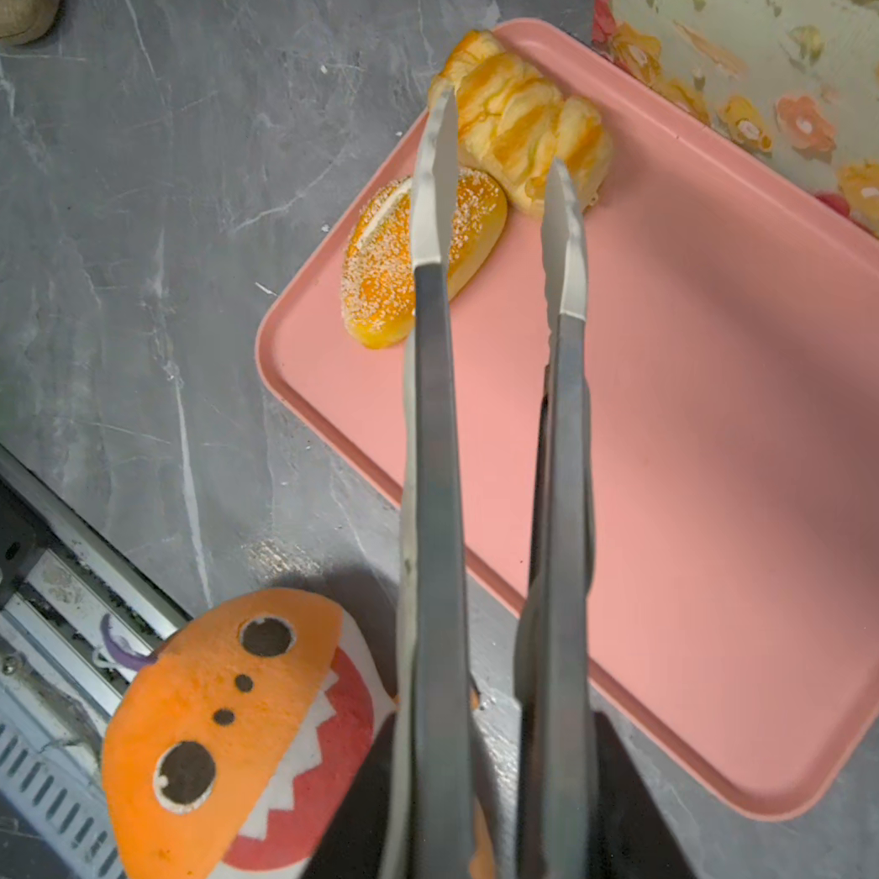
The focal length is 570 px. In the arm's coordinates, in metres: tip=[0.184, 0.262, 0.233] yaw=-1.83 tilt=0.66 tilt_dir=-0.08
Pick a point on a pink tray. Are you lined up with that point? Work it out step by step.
Pink tray: at (828, 425)
Where the gripper would land if lowered vertically: (488, 740)
Error right in the picture: about 0.154 m
Error up in the picture: about 0.082 m
Picture right, in the arm's axes = (cos(yaw), sin(yaw)) = (cos(-1.83), sin(-1.83)) = (-0.256, -0.967)
Picture up, in the arm's axes = (-sin(yaw), cos(yaw)) = (0.967, -0.256)
Move = error right * picture right + error up * picture up = 0.154 * (-0.256, -0.967) + 0.082 * (0.967, -0.256) = (0.040, -0.170) m
Goal = tip + move = (0.184, 0.262) + (0.040, -0.170) = (0.224, 0.092) m
Distance to move = sqrt(0.040^2 + (-0.170)^2) = 0.175 m
Lined up (within 0.02 m)? 0.175 >= 0.02, so no
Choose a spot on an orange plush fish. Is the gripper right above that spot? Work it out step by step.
Orange plush fish: at (251, 713)
Where the gripper would land if lowered vertically: (488, 740)
Error right in the picture: about -0.115 m
Error up in the picture: about -0.037 m, ignoring height (the point only appears above the landing spot because of the viewpoint)
Picture right, in the arm's axes = (cos(yaw), sin(yaw)) = (cos(-1.83), sin(-1.83)) = (-0.256, -0.967)
Picture up, in the arm's axes = (-sin(yaw), cos(yaw)) = (0.967, -0.256)
Move = error right * picture right + error up * picture up = -0.115 * (-0.256, -0.967) + (-0.037) * (0.967, -0.256) = (-0.006, 0.121) m
Goal = tip + move = (0.184, 0.262) + (-0.006, 0.121) = (0.178, 0.383) m
Distance to move = sqrt((-0.006)^2 + 0.121^2) = 0.121 m
Lined up (within 0.02 m)? 0.121 >= 0.02, so no
